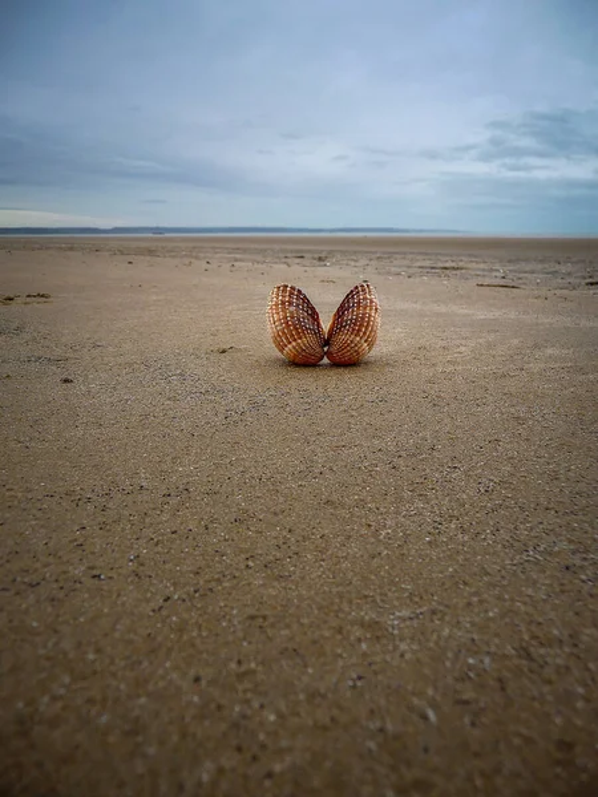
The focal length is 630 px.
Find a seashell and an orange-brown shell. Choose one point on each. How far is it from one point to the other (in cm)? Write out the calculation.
Seashell: pixel (310, 331), depth ≈ 41.8 cm
Orange-brown shell: pixel (354, 326), depth ≈ 42.0 cm
Offset in the image plane ≈ 3.0 cm
Depth offset = 42.0 − 41.8 = 0.2 cm
Total distance = √(offset in the image plane² + depth offset²) = √(3.0² + 0.2²) = 3.0 cm
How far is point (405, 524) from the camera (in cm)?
23.7
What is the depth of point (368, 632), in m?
0.20
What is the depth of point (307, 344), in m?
0.42
